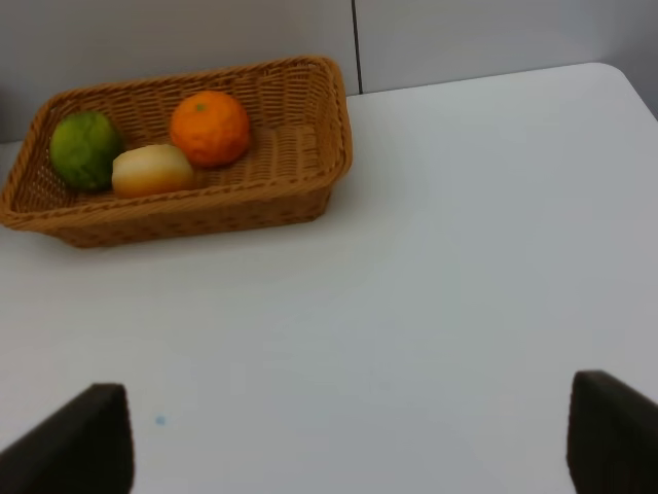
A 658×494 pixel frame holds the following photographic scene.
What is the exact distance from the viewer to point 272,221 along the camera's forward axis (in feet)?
1.777

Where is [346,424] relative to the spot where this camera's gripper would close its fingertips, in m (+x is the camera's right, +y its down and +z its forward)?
(0.007, 0.082, 0.288)

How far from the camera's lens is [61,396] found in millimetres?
454

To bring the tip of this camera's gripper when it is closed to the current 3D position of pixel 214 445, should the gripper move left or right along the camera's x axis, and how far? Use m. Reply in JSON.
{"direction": "left", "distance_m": 0.080}

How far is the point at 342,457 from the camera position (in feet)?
1.287

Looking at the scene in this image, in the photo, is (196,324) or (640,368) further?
(196,324)

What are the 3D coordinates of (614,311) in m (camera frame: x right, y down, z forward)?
(0.202, 0.042, 0.443)

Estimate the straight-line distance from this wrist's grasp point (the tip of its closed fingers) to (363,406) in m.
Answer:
0.305

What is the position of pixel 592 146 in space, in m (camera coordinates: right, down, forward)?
(0.241, -0.096, 0.572)

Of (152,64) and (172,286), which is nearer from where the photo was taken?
(172,286)

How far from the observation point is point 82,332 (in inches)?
19.47

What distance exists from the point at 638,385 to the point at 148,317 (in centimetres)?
35.6

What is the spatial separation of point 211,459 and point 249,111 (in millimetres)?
358

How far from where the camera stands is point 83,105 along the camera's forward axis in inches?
24.24

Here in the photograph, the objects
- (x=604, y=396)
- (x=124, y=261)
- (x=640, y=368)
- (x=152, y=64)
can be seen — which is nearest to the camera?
(x=604, y=396)

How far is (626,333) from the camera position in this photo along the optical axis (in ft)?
1.407

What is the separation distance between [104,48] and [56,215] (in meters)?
0.211

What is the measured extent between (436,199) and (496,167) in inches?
2.68

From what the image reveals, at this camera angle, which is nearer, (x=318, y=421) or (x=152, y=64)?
(x=318, y=421)

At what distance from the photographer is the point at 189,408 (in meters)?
0.433

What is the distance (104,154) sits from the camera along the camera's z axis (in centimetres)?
56.2

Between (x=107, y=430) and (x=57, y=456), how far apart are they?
1.7 cm

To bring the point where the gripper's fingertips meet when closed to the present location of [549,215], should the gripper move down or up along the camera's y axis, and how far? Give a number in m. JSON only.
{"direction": "up", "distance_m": 0.060}

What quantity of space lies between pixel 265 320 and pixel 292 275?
1.92 inches

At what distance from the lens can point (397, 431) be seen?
39.9 centimetres

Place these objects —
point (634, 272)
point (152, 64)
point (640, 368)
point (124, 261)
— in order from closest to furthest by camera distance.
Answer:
1. point (640, 368)
2. point (634, 272)
3. point (124, 261)
4. point (152, 64)

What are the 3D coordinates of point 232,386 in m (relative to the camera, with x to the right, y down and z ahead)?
(-0.068, 0.095, 0.440)
